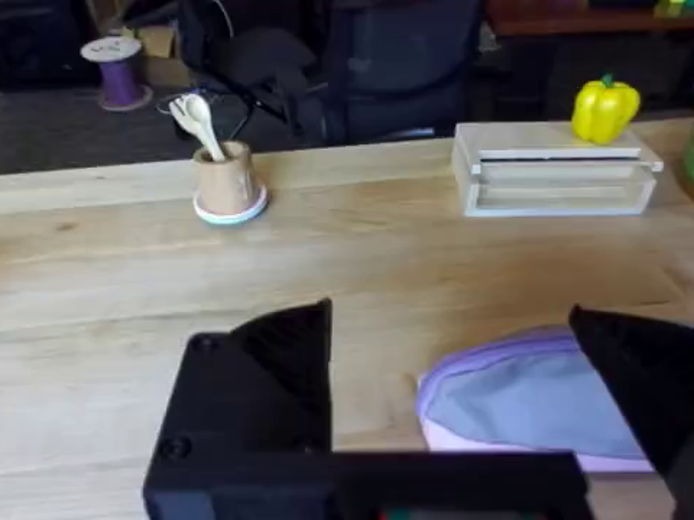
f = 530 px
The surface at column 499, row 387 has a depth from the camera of 32.3 centimetres.
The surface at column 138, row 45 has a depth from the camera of 230.2 centimetres.
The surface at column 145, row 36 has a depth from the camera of 234.3 centimetres.
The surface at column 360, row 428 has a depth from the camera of 37.0 centimetres.
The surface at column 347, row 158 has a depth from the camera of 58.4 centimetres.
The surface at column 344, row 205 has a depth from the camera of 52.9 centimetres.
